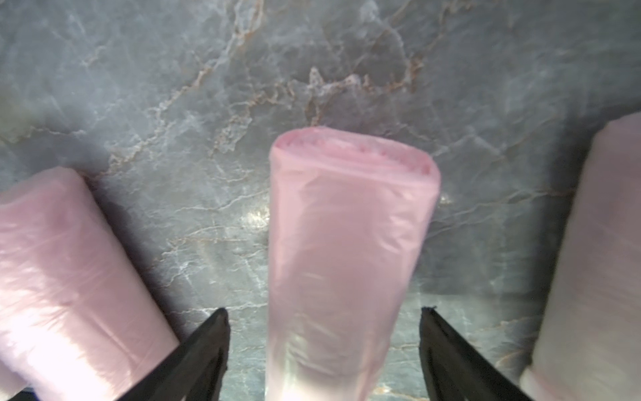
How far is it from the fingertips to the pink cylindrical plastic trash-bag roll at (x=87, y=335)?
A) 0.102 m
B) 0.053 m
C) 0.384 m
D) 0.198 m
A
